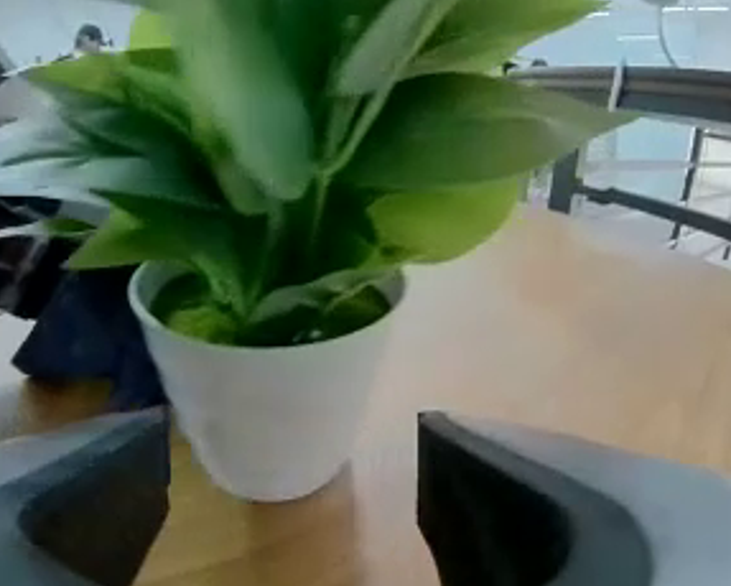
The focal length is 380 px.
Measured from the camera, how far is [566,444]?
8.9cm

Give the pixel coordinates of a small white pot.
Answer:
[276, 391]

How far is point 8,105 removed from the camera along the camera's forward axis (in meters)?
0.14

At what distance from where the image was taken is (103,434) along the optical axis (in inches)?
3.14

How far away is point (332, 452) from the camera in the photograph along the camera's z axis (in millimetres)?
164
